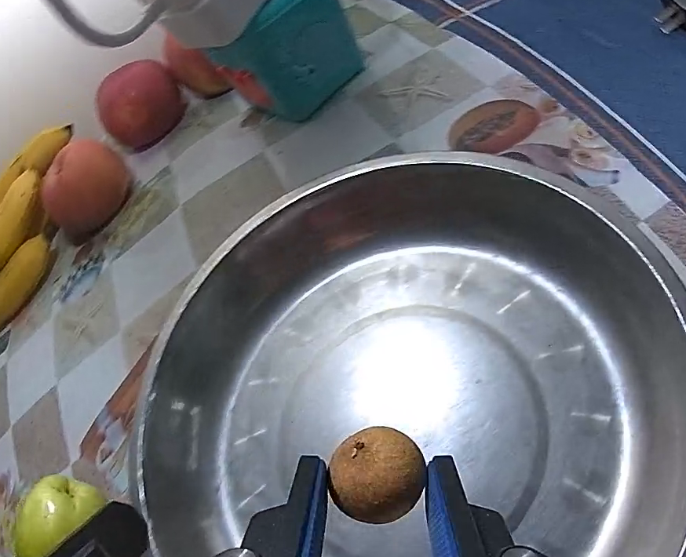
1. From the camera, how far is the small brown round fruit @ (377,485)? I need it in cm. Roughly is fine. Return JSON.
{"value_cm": 10}
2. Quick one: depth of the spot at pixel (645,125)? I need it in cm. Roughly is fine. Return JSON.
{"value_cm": 21}
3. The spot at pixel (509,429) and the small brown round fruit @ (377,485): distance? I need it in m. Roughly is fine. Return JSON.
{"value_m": 0.08}
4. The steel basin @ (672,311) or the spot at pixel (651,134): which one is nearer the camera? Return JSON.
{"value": "steel basin @ (672,311)"}
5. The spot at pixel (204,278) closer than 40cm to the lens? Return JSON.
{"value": true}
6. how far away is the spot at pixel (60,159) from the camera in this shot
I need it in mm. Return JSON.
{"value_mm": 316}
